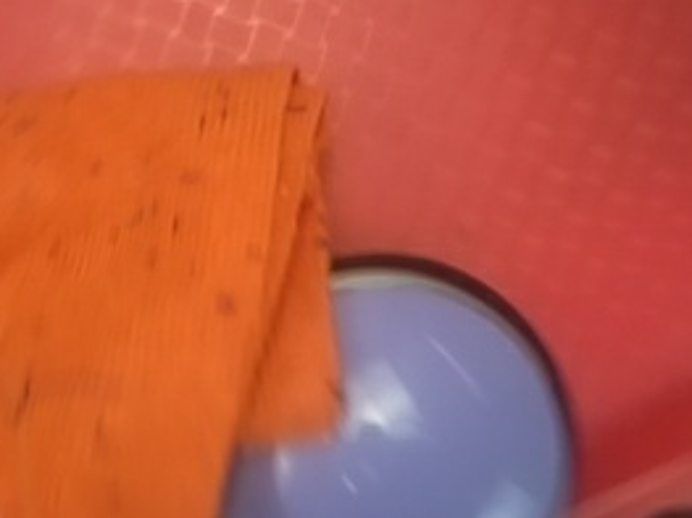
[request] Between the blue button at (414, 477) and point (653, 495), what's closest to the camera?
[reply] the blue button at (414, 477)
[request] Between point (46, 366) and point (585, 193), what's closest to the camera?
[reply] point (46, 366)
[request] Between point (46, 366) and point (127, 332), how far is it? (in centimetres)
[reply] approx. 1.8 cm
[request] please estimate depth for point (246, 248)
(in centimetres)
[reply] approx. 15.9 cm
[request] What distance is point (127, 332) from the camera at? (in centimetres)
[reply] approx. 15.7 cm
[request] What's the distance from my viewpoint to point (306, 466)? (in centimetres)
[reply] approx. 16.6 cm
